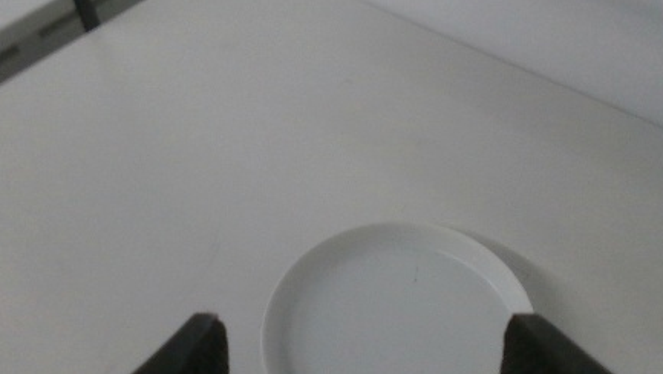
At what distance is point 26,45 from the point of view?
0.849 meters

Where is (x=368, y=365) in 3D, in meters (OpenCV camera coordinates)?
(0.025, 0.122, 0.477)

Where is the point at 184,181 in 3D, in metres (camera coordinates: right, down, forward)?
(-0.130, -0.005, 0.615)

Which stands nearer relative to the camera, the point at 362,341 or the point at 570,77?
the point at 362,341

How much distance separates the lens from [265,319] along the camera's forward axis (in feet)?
1.590

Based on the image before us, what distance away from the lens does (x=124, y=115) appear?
0.681 m

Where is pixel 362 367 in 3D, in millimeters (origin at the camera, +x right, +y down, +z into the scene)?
(21, 123, 476)

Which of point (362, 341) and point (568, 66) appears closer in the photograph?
point (362, 341)

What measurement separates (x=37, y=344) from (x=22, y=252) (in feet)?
0.307

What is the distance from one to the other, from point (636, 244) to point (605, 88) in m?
0.173

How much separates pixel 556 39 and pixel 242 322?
38.9 centimetres

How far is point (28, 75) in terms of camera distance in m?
0.740

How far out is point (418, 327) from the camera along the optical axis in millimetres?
494

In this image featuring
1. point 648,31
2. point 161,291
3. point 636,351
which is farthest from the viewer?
point 648,31

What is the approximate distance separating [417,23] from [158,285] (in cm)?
40.9

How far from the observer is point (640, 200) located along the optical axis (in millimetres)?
569

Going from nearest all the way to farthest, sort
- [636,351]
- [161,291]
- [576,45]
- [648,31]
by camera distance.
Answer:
1. [636,351]
2. [161,291]
3. [648,31]
4. [576,45]

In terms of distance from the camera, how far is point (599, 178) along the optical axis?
58.9 cm

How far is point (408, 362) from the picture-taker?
0.476 metres

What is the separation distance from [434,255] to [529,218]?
0.302ft

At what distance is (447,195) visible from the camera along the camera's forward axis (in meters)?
0.588

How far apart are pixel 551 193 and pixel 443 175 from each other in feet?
0.299

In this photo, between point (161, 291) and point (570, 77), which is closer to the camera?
point (161, 291)
